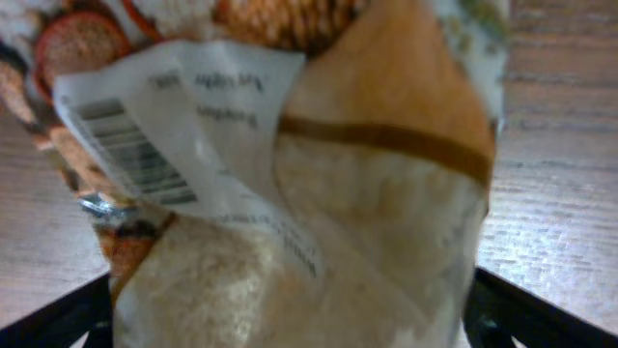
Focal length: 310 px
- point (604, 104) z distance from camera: 7.5 cm.
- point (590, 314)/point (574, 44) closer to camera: Point (574, 44).
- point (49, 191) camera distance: 8.9 cm.
